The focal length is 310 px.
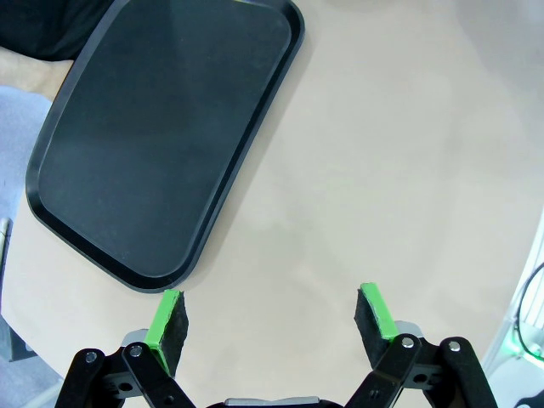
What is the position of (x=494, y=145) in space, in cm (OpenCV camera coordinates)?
(23.5, -6.8, 25.9)

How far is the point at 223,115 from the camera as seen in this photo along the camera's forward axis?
11.32 inches

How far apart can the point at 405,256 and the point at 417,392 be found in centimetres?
15.4

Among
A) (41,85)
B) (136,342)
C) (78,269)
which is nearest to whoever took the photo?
(136,342)

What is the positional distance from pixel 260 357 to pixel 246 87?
265 mm

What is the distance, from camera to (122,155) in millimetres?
298

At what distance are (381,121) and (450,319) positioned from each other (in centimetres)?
20.9

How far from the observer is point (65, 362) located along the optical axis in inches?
11.94

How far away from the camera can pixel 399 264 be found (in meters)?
0.268

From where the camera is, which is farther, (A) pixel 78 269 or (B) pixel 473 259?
(A) pixel 78 269

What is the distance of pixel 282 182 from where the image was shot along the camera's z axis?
0.926 ft

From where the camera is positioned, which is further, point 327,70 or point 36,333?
point 36,333

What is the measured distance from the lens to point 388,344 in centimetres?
9.6

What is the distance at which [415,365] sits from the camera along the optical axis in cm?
8.6

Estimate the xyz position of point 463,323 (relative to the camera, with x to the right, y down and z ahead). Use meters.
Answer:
(0.197, 0.116, 0.257)

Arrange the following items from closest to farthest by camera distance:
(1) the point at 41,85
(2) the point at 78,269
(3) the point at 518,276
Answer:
(3) the point at 518,276
(2) the point at 78,269
(1) the point at 41,85

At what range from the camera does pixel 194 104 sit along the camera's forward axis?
0.292 metres

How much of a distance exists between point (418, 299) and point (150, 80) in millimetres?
358

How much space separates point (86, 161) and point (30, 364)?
178.6cm

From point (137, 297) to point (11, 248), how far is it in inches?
8.95

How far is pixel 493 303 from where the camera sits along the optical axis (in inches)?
10.00

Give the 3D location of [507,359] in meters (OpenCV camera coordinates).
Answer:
(0.274, 0.173, 0.250)
